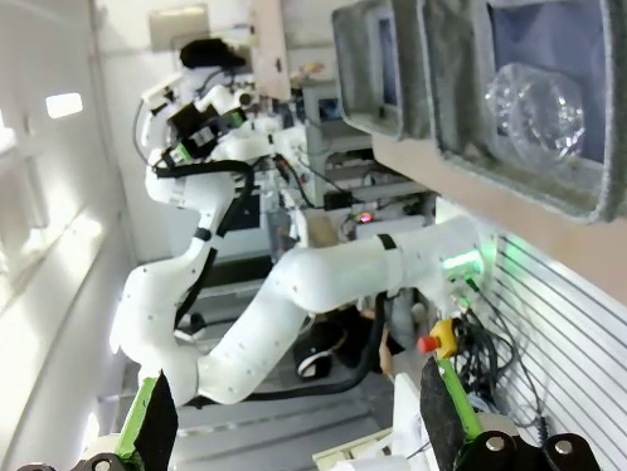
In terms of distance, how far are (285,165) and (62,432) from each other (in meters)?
2.31

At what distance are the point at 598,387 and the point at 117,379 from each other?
13.325ft

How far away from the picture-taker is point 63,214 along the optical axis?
344.0 centimetres

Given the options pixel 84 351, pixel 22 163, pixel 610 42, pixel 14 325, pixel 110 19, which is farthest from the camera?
pixel 110 19

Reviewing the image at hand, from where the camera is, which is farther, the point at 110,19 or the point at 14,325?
the point at 110,19

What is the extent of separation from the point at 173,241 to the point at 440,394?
5.83 metres

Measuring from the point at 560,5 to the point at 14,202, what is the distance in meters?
3.10

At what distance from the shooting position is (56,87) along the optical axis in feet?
11.80

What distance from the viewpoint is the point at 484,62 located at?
516 mm

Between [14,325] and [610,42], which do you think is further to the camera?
[14,325]

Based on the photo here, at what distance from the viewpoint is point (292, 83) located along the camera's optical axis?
238.4cm

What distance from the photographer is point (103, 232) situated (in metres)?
4.42

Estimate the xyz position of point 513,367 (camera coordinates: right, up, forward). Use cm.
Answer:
(39.0, -24.9, 81.2)

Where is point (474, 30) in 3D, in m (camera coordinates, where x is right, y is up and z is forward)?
(0.201, 0.253, 0.510)

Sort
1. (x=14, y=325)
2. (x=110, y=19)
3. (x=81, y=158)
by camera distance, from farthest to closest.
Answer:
(x=110, y=19), (x=81, y=158), (x=14, y=325)

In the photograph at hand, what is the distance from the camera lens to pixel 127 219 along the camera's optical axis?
5.42 m

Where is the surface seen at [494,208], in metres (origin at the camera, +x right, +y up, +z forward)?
(0.243, 0.038, 0.587)

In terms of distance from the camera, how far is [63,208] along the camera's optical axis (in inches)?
134.99

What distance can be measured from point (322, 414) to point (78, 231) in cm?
272.8

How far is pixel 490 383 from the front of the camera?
892 millimetres

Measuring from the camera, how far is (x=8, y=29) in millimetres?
2652

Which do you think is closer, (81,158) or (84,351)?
(84,351)

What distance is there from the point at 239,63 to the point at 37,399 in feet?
13.85
